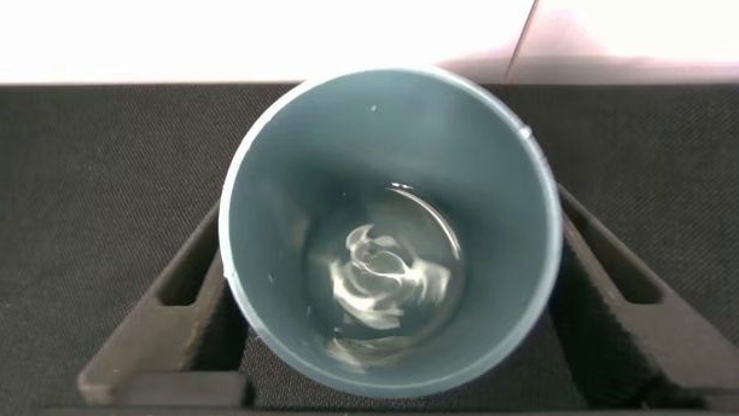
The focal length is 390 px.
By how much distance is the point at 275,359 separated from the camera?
17.4cm

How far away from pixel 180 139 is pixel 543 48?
194 millimetres

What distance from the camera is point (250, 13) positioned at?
177 mm

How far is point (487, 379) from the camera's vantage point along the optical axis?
16.0cm

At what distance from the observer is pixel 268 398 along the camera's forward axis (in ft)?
0.553

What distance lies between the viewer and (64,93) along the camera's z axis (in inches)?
9.03

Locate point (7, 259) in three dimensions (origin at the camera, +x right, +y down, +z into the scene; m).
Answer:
(-0.196, 0.028, 0.203)

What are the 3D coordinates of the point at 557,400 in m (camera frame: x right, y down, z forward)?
(0.074, 0.076, 0.155)

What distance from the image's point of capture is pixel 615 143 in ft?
0.592

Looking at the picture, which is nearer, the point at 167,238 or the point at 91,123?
the point at 167,238

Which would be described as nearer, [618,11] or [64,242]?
[618,11]

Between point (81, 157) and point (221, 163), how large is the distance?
0.285 feet

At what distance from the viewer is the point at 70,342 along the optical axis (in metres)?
0.186

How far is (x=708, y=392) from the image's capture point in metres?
0.063

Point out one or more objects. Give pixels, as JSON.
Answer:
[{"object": "little clear water", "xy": [383, 278]}, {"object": "teal-green tumbler", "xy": [280, 169]}]

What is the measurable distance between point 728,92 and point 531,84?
8.3 cm

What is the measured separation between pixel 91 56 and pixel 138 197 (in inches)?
3.36
